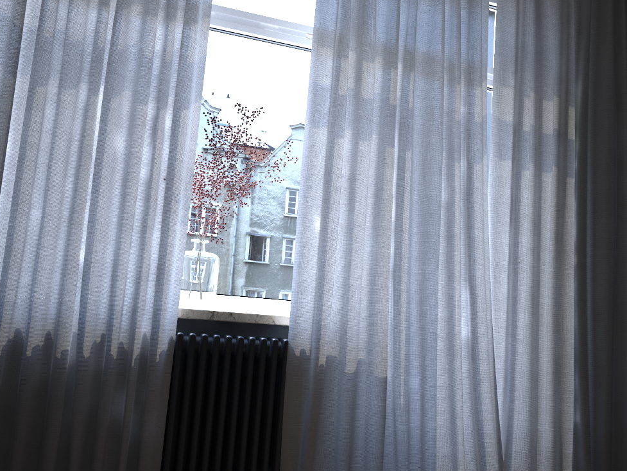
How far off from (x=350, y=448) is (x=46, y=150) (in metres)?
1.59

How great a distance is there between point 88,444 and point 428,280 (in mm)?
1439

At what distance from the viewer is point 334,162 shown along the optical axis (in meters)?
2.33

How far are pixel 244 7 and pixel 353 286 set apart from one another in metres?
1.47

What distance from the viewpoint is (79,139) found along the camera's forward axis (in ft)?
6.90

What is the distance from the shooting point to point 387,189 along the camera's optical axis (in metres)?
2.39

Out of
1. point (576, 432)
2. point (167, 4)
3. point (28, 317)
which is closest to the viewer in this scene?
point (28, 317)

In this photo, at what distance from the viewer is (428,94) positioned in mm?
2527

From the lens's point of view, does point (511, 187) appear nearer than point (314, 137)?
No

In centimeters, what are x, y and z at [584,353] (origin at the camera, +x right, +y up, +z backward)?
(124, -54, -258)

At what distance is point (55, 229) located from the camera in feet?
6.63

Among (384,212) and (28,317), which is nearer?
(28,317)

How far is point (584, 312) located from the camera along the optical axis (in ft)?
8.54

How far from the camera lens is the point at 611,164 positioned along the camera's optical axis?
9.02 ft

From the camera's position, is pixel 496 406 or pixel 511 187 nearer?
pixel 496 406

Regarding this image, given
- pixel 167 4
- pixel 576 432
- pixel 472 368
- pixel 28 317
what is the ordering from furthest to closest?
1. pixel 576 432
2. pixel 472 368
3. pixel 167 4
4. pixel 28 317

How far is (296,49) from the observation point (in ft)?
9.25

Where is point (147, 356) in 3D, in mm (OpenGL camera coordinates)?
(-612, -447, -2092)

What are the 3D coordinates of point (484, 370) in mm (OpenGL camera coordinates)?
(720, -568, -2381)

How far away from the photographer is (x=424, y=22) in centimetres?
260

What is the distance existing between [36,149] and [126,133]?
1.03 ft

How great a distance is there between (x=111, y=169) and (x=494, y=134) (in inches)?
66.4

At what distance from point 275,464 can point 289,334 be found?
1.63 ft
